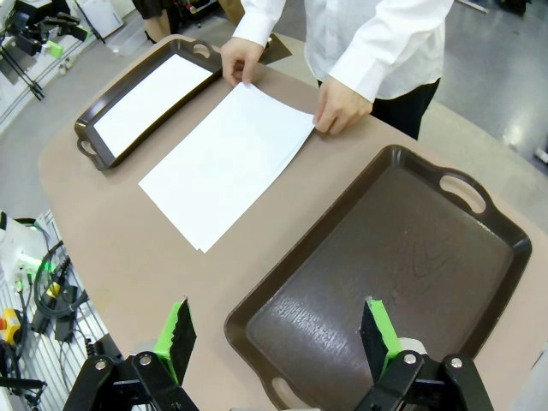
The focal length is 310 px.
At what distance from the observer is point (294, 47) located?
199.7 centimetres

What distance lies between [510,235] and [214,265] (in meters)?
0.458

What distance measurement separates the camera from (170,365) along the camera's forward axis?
9.5 cm

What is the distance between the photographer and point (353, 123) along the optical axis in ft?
1.666

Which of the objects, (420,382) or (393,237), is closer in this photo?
(420,382)

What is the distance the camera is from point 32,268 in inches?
26.31

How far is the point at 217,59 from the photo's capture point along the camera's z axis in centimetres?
67.8

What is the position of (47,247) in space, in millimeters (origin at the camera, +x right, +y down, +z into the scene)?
(-659, 94, 717)

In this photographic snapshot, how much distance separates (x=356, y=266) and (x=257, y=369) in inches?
7.55

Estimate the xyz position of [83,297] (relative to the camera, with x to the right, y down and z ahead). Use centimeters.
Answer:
(-44.4, 19.2, 60.0)

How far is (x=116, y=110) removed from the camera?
2.312 feet

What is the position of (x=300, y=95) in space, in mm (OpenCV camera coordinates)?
(49, -237, 583)

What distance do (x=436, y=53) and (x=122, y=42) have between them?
3.349 metres

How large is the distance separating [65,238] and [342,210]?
22.51 inches

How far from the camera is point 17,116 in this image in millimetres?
2889

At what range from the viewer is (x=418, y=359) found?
3.37 inches

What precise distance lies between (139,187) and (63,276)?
361mm

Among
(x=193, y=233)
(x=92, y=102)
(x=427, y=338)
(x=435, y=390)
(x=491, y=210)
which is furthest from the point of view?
(x=92, y=102)

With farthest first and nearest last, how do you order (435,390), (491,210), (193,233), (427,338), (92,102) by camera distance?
(92,102)
(193,233)
(491,210)
(427,338)
(435,390)

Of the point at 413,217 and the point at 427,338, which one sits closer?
the point at 427,338

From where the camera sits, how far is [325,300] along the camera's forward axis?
1.320 feet
